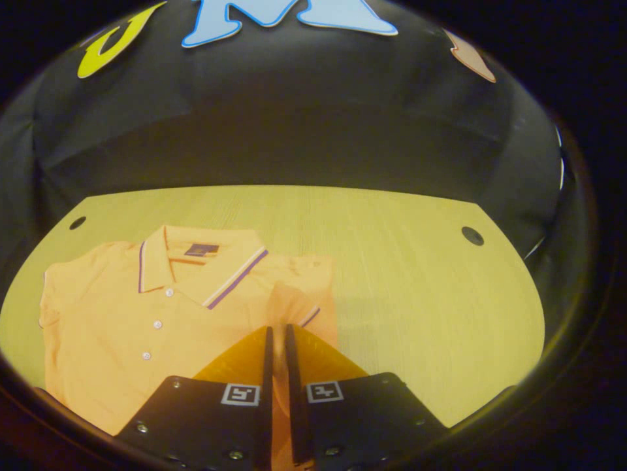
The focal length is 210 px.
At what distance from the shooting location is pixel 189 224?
0.28 m

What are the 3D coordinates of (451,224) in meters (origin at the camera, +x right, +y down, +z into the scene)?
(0.265, -0.025, 0.334)

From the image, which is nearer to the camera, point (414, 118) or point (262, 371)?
point (262, 371)

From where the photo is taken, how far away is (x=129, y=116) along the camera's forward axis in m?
0.22

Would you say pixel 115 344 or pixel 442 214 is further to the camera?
pixel 442 214

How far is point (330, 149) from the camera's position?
0.34m

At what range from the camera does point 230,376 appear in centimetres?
7.0

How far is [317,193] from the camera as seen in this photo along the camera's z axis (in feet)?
1.22

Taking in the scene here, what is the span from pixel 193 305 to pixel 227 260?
0.08 meters

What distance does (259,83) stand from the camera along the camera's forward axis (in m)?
0.23

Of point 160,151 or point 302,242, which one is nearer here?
point 302,242

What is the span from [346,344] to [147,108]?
504mm

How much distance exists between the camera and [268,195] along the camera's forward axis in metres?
0.36

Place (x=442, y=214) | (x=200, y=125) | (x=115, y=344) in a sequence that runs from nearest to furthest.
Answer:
(x=115, y=344) → (x=200, y=125) → (x=442, y=214)

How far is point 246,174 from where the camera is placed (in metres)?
0.37

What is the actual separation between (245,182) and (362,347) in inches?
14.29

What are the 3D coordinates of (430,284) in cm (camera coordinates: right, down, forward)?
(14.9, 6.6, 22.5)

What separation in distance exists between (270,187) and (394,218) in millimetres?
233

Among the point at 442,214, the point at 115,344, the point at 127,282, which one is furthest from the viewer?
the point at 442,214

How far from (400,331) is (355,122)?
33.6 cm

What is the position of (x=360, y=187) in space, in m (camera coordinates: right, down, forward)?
(0.096, -0.107, 0.400)

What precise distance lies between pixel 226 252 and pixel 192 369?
0.16 meters

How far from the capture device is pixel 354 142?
0.33 metres
